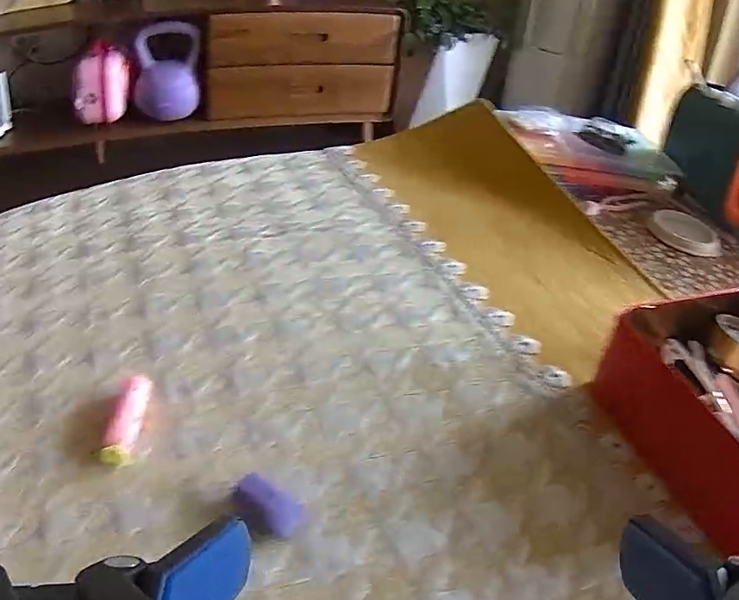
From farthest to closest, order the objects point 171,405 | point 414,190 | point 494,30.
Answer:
point 494,30, point 414,190, point 171,405

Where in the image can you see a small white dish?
(685, 228)

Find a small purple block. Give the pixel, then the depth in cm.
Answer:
(268, 504), 30.4 cm

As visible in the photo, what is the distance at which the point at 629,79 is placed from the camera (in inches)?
65.08

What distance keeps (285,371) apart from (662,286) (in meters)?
0.355

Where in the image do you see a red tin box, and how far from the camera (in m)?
(719, 477), 0.308 m

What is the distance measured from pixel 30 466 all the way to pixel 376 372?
0.224m

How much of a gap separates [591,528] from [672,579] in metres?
0.242

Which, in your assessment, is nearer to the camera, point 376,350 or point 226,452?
point 226,452

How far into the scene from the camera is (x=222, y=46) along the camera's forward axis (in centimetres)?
155.2

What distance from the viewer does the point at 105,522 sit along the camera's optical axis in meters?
0.302

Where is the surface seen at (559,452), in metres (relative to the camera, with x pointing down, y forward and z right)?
(0.090, 0.367, 0.113)

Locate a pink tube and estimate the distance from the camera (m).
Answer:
[126,408], 0.350 m

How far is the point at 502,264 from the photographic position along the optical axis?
1.775 ft

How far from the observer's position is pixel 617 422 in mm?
387

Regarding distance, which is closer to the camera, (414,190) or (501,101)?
(414,190)

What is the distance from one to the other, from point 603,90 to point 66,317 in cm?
174.5

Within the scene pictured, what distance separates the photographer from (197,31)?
1543 millimetres

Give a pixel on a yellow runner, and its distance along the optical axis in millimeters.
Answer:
(529, 235), 590 millimeters

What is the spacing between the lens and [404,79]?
1.776 metres

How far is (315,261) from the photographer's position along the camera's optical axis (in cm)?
51.6

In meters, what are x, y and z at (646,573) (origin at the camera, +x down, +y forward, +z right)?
(0.053, 0.110, 0.054)
